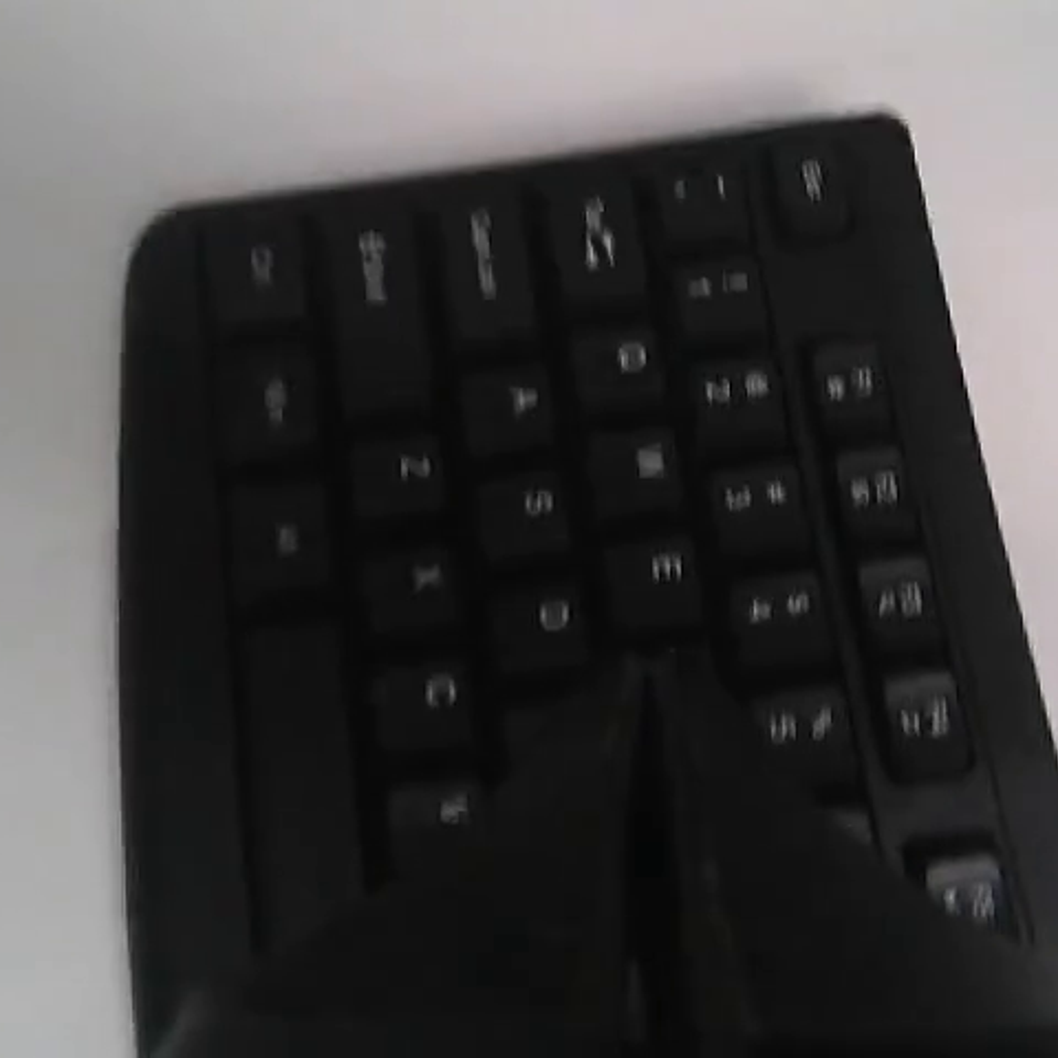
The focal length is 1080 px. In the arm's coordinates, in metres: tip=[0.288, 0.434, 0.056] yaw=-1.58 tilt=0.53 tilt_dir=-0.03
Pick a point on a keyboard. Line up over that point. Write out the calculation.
Keyboard: at (307, 554)
Going straight down, the gripper lands at: (628, 748)
Gap right in the picture ≈ -0.052 m
Gap up in the picture ≈ 0.031 m
Picture right, in the arm's axes = (cos(yaw), sin(yaw)) = (cos(-1.58), sin(-1.58)) = (-0.009, -1.000)
Picture up, in the arm's axes = (-sin(yaw), cos(yaw)) = (1.000, -0.009)
Move = gap right × picture right + gap up × picture up = -0.052 × (-0.009, -1.000) + 0.031 × (1.000, -0.009) = (0.031, 0.052) m
Target = tip + move = (0.288, 0.434) + (0.031, 0.052) = (0.319, 0.486) m
Length of the move = √(0.031² + 0.052²) = 0.061 m
Already lined up (within 0.02 m)? 0.061 ≥ 0.02, so no
